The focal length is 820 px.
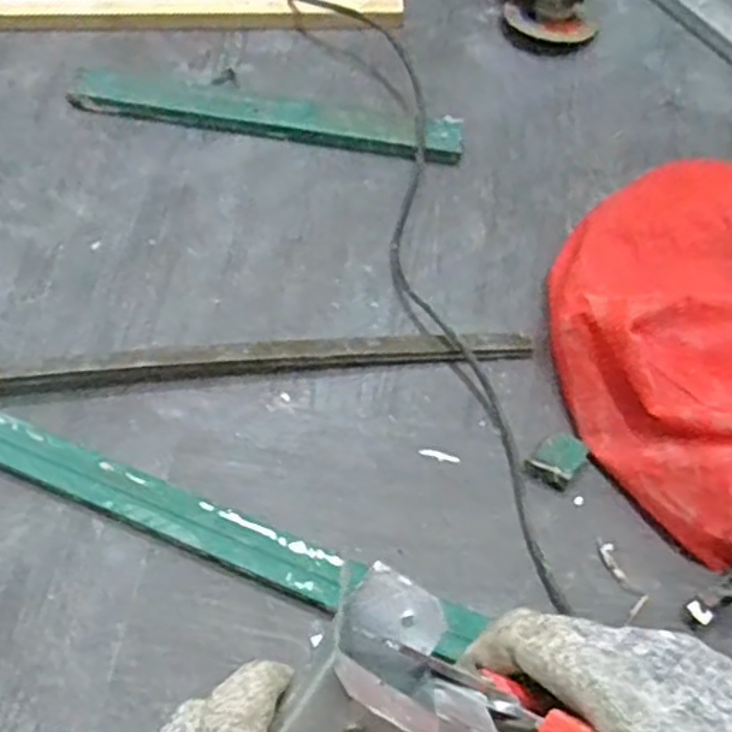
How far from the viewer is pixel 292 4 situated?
36.18 inches

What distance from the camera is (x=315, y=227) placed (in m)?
0.79

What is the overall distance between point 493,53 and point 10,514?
0.68 metres

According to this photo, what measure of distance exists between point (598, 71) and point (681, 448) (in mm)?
482

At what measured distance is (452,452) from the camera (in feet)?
2.17

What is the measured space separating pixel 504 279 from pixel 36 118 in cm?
49.8

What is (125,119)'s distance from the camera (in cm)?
85.2

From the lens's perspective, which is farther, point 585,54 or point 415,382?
point 585,54

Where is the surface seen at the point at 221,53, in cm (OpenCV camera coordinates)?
(-15.5, -33.0, 91.0)

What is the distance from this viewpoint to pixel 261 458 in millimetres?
647

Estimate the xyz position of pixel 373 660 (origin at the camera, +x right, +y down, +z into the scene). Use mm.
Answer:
(2, 100, 271)

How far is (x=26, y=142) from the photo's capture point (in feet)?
2.73

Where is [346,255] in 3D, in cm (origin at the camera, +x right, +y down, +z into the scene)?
(-1.9, -10.0, 77.1)

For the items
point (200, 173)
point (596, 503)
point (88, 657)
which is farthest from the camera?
point (200, 173)

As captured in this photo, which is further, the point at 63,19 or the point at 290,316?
the point at 63,19

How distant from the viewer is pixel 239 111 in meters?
0.86

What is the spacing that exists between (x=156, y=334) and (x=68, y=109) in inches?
11.71

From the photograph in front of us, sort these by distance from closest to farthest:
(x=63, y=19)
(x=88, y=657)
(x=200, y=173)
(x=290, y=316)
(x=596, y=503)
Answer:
(x=88, y=657)
(x=596, y=503)
(x=290, y=316)
(x=200, y=173)
(x=63, y=19)

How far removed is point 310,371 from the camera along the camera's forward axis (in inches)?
27.61

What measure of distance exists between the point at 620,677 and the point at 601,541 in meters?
0.36

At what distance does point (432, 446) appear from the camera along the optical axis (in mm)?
667

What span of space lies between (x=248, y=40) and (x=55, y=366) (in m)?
0.45

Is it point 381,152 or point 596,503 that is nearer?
point 596,503
